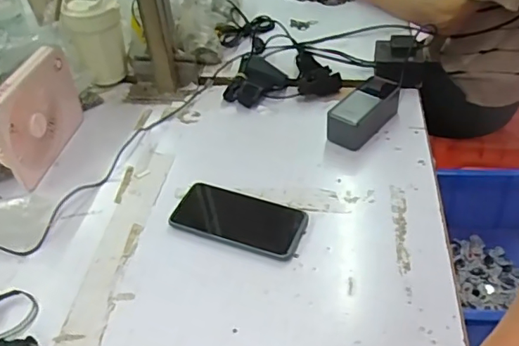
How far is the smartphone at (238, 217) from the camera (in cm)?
63.4
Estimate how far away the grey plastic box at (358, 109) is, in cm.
76.1
